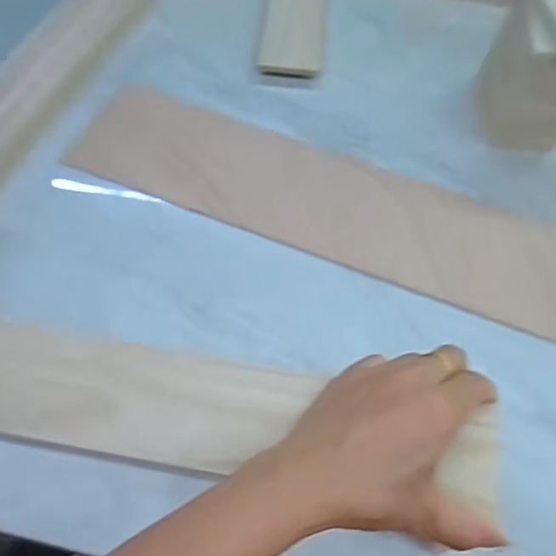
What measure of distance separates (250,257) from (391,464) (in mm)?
317

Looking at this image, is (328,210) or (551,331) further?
(328,210)

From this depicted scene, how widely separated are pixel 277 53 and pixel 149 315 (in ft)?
1.295

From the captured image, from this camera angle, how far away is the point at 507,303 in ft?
1.790

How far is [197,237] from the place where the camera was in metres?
0.581

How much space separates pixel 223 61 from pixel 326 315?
38.2 cm

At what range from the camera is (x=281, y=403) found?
36.0 cm

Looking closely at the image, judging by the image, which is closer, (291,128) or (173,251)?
(173,251)

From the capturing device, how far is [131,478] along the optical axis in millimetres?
434

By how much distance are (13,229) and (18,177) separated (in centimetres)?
7.2

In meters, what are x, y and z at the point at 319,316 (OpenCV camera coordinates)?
(0.039, 0.036, 0.527)

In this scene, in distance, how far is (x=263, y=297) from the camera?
0.538m

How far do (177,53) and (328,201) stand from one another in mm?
300

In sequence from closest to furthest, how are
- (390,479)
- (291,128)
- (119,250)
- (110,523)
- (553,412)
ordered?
(390,479) → (110,523) → (553,412) → (119,250) → (291,128)

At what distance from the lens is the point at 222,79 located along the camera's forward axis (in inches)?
27.76

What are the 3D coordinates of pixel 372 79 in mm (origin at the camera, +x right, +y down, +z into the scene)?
(119, -250, 716)

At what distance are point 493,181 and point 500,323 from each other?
194 millimetres

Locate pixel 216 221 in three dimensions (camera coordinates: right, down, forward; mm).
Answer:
(-65, -59, 592)

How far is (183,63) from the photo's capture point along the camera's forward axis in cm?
71.5

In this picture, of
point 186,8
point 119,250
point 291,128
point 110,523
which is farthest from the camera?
point 186,8

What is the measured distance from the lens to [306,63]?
0.718m

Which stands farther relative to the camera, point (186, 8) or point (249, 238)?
point (186, 8)

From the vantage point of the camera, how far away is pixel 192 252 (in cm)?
57.0
